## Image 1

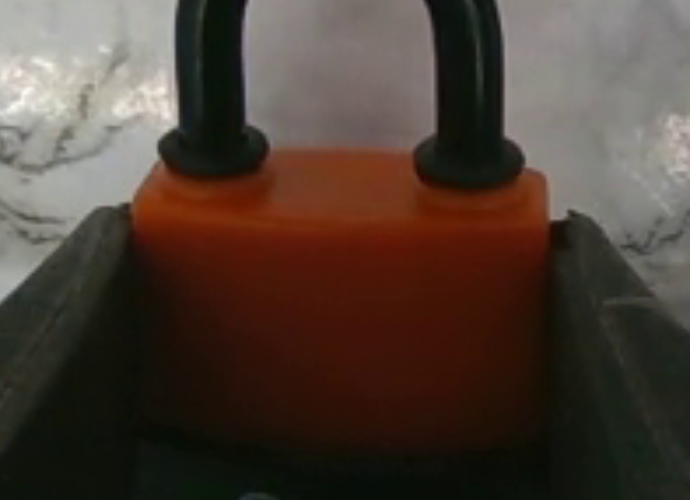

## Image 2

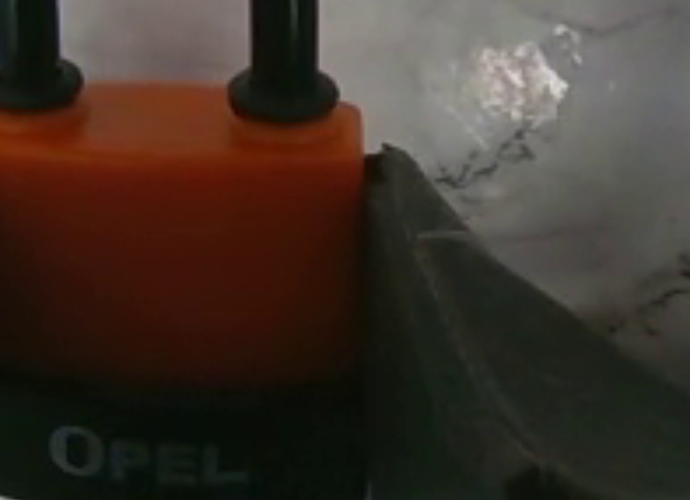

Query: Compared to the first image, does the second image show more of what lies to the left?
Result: no
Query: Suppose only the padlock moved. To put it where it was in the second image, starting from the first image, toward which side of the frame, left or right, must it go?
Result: left
